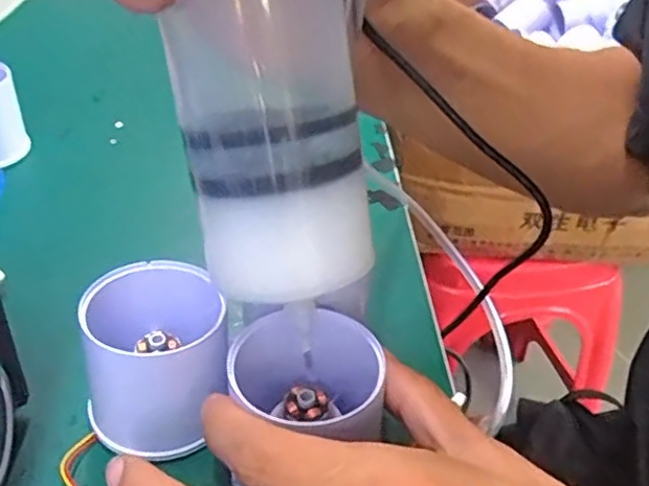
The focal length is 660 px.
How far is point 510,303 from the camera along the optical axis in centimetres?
83.9

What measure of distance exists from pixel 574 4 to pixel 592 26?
78 mm

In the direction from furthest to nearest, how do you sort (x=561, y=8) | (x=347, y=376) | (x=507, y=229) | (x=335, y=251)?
1. (x=561, y=8)
2. (x=507, y=229)
3. (x=347, y=376)
4. (x=335, y=251)

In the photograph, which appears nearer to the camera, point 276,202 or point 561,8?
point 276,202

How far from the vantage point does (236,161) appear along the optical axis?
181mm

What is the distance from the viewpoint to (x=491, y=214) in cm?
75.3

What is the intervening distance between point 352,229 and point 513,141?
11.7 cm

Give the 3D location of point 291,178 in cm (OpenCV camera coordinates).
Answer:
(-0.9, -1.8, 18.2)

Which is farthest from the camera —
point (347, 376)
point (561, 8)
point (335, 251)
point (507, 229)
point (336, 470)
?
point (561, 8)

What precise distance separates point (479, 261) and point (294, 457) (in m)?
0.657

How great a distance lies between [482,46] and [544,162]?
0.216ft

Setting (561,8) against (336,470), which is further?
(561,8)

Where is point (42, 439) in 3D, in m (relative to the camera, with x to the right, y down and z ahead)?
(-0.106, 0.074, 0.247)

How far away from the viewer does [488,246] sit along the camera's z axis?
2.556 feet

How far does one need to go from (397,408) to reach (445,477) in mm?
49

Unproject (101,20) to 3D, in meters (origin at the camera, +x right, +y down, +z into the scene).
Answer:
(-0.287, -0.287, 0.838)

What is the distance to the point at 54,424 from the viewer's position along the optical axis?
0.253m

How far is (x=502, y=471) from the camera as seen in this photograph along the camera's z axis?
0.192 meters

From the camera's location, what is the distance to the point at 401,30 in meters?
0.223

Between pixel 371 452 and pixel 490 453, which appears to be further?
pixel 490 453

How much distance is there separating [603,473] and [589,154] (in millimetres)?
164

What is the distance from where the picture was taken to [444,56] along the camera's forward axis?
245mm

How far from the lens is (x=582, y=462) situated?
362mm
